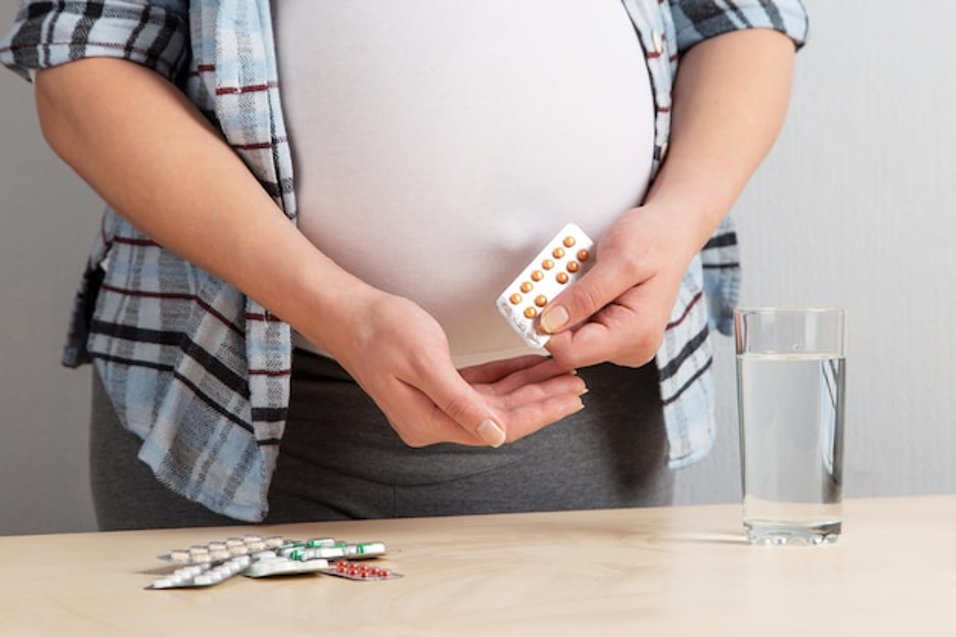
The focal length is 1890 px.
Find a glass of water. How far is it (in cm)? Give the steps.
Position in the image: (790, 423)
Edge pixels: (790, 307), (793, 543)
Span in pixels = sqrt((793 - 790)**2 + (543 - 307)**2) = 236 px
True span ~ 13.3 cm
Distance = focal length * true span / span in pixels = 1890 * 13.3 / 236 = 106.5 cm
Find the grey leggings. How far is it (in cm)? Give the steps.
Position in the image: (406, 475)
Edge pixels: (90, 475), (663, 448)
Span in pixels = sqrt((663 - 90)**2 + (475 - 448)**2) = 574 px
True span ~ 41.2 cm
Distance = focal length * true span / span in pixels = 1890 * 41.2 / 574 = 135.7 cm
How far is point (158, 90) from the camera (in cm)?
122.3
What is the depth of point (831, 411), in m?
1.068
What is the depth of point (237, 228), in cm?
116.6
